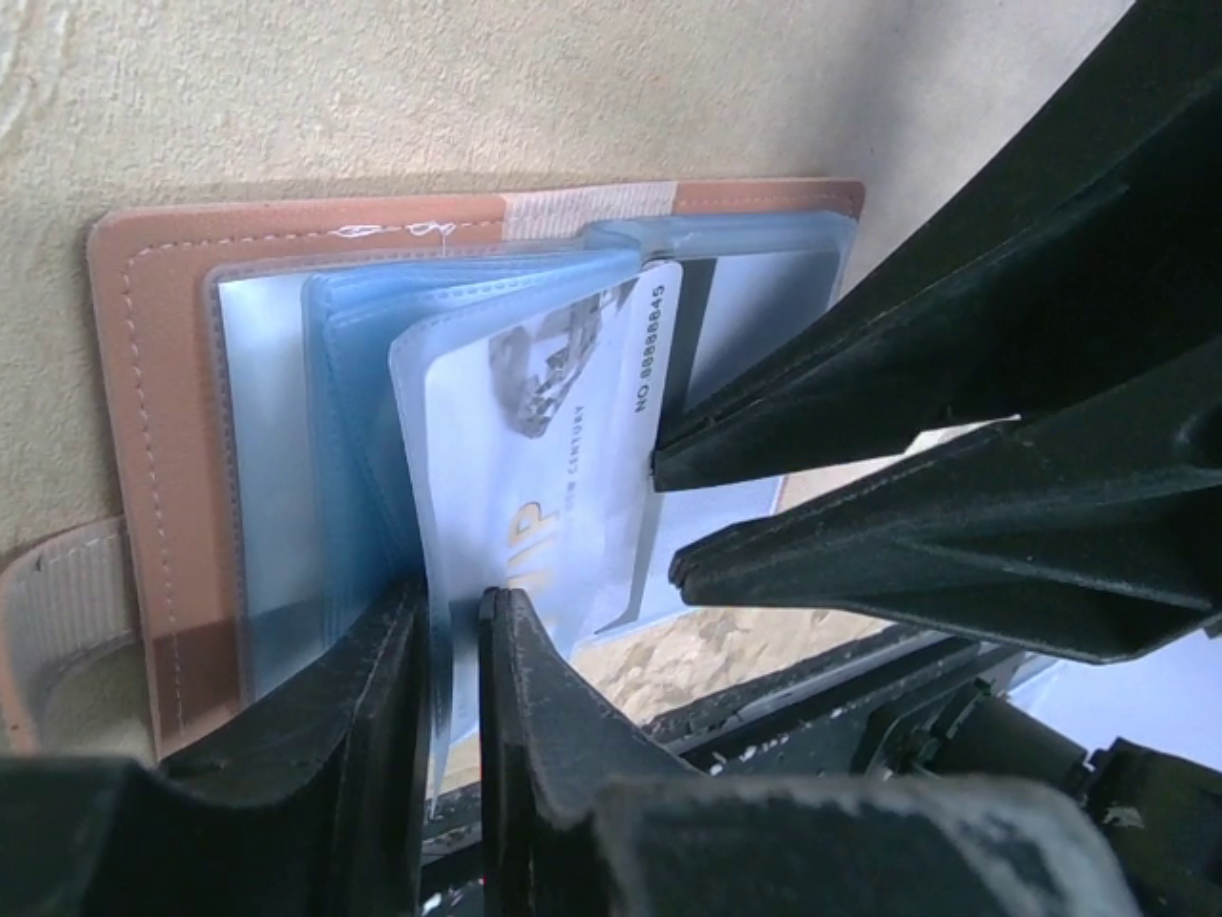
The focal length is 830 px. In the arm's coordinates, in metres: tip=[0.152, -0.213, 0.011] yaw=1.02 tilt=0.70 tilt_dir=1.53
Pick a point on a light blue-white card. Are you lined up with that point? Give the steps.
Light blue-white card: pixel (545, 461)
Going straight down, the gripper lands at: (456, 598)
Offset right in the image: about 0.015 m
Offset up in the image: about 0.025 m
Image right, in the arm's axes = (cos(yaw), sin(yaw)) = (cos(1.02), sin(1.02)) = (0.523, 0.852)
Image up, in the arm's axes = (-sin(yaw), cos(yaw)) = (-0.852, 0.523)
Move = offset right * image right + offset up * image up = 0.015 * (0.523, 0.852) + 0.025 * (-0.852, 0.523) = (-0.013, 0.026) m
Goal = tip + move = (0.152, -0.213) + (-0.013, 0.026) = (0.139, -0.187) m
Length of the move = sqrt((-0.013)^2 + 0.026^2) = 0.029 m
Lined up (within 0.02 m)? 0.029 >= 0.02, so no
